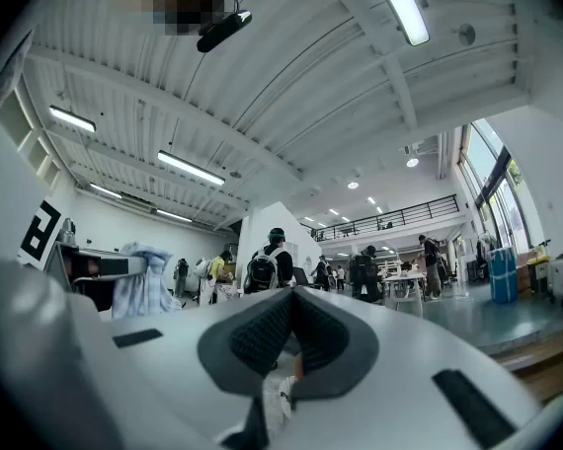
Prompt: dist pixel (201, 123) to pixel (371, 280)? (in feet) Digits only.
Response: 11.3

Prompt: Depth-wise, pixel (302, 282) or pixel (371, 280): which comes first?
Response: pixel (371, 280)

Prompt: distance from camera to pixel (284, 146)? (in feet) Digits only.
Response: 6.8

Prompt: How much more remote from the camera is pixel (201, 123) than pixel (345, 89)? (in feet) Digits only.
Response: 1.3

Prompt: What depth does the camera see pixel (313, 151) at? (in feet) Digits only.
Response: 6.9

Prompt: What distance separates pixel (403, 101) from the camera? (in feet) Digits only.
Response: 3.1

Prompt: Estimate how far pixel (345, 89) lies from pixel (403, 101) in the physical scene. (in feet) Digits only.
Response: 2.1

